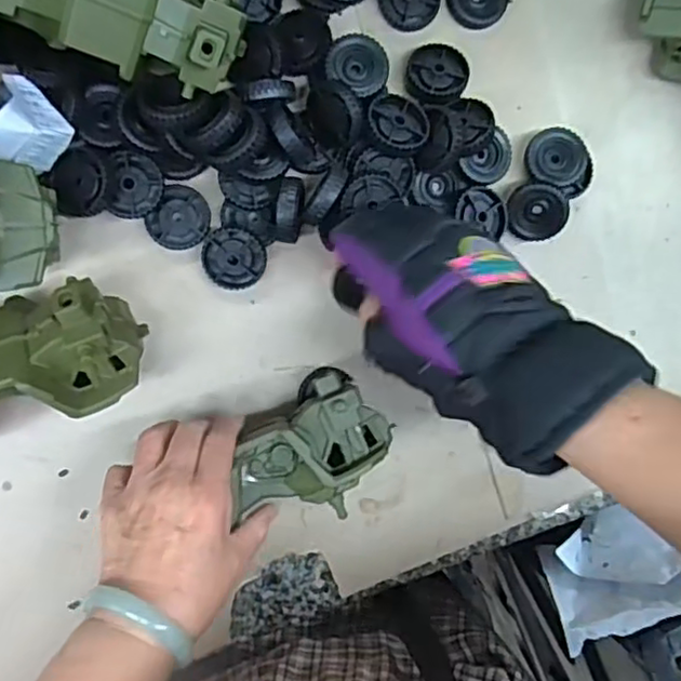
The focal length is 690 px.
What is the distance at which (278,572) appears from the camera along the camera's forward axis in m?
0.513

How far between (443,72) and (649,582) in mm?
386

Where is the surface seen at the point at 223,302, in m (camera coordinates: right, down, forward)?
(-0.084, -0.028, 0.500)

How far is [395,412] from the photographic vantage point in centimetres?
52.6

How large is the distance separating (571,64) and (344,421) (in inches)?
12.77

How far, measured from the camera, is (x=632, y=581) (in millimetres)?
490

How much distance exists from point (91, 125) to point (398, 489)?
0.339 metres

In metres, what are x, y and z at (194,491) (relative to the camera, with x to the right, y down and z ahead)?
(-0.084, 0.087, 0.400)

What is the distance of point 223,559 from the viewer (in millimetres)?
400

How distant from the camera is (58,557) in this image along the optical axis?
49.3 centimetres

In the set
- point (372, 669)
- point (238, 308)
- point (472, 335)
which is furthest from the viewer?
point (238, 308)

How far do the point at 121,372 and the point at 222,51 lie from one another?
208 millimetres

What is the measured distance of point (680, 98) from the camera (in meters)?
0.552

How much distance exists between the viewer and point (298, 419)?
1.485ft

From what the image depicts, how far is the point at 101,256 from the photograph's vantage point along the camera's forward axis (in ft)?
1.590

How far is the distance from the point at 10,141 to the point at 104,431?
0.200 metres

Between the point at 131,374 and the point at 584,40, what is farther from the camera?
the point at 584,40

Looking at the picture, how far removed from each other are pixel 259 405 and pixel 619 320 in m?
0.289

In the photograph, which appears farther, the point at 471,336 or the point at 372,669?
the point at 372,669

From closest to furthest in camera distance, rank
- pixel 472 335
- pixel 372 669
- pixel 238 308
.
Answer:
pixel 472 335, pixel 372 669, pixel 238 308

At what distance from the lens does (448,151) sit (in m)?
0.480

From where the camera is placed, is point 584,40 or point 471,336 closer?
point 471,336

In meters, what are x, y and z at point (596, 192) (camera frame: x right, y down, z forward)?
(0.197, -0.114, 0.535)
